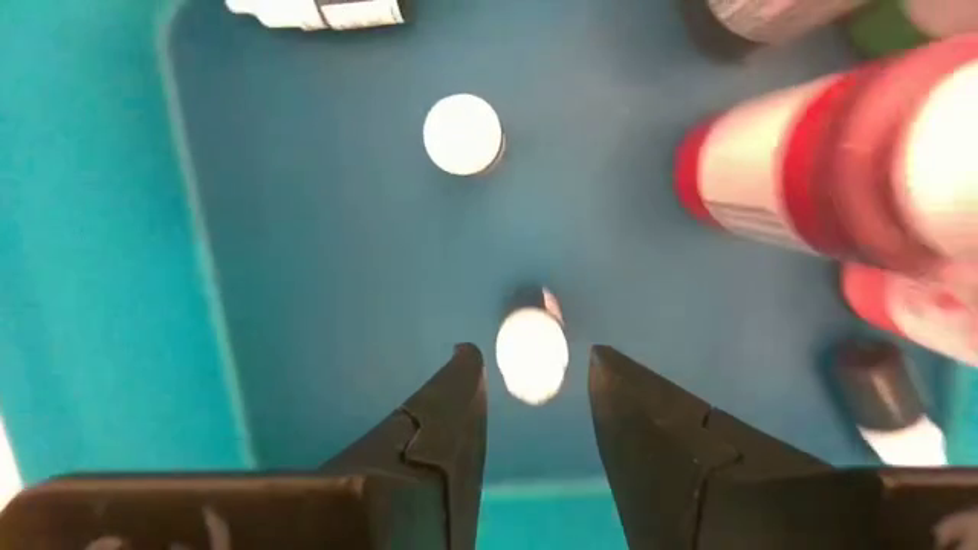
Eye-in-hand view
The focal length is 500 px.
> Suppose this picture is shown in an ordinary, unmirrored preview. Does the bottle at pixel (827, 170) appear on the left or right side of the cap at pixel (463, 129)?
right
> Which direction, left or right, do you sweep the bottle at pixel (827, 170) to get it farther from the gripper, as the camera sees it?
right
